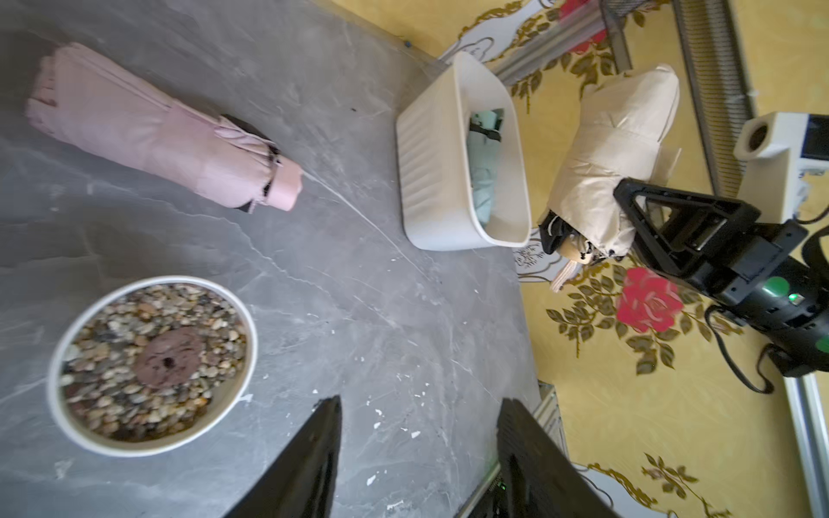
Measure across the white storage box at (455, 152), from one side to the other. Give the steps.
True size ≈ 19.7 cm
Edges: (398, 158), (520, 147)
Size in the image = √((520 − 398)² + (158 − 147)²) = 122 px
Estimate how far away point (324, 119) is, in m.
0.372
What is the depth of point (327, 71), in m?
0.387
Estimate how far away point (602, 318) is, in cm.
63.9
